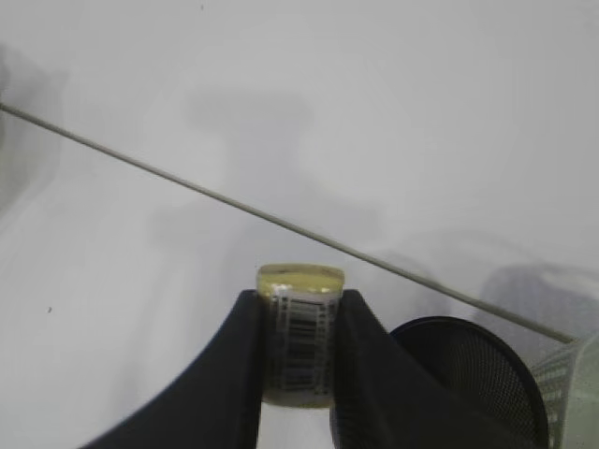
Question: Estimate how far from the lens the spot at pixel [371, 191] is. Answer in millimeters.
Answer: ~344mm

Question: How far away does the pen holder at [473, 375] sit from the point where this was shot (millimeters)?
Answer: ~220mm

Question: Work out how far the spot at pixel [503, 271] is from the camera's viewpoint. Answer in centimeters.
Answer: ~32cm

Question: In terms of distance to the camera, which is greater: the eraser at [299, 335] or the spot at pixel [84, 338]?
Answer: the spot at pixel [84, 338]

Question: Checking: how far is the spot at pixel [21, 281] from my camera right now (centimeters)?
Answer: ~30cm

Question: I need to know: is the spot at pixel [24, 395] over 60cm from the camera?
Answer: no

